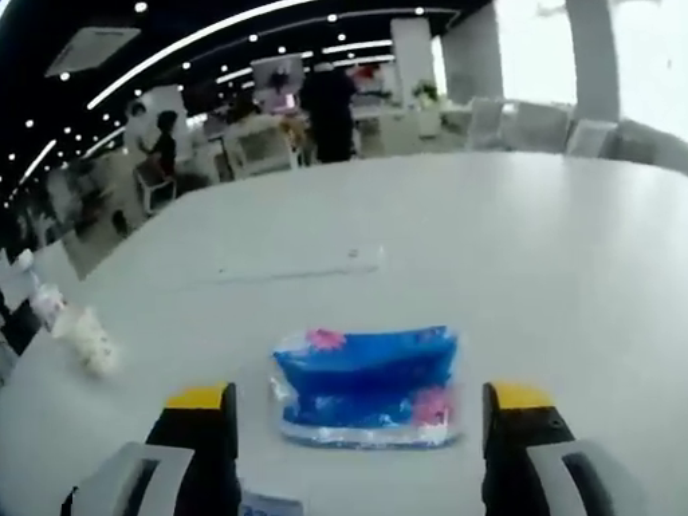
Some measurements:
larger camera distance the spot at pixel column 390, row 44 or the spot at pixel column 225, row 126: the spot at pixel column 390, row 44
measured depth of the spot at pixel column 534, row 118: 1.5 meters
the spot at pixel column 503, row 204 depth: 0.4 meters
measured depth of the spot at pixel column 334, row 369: 0.2 meters
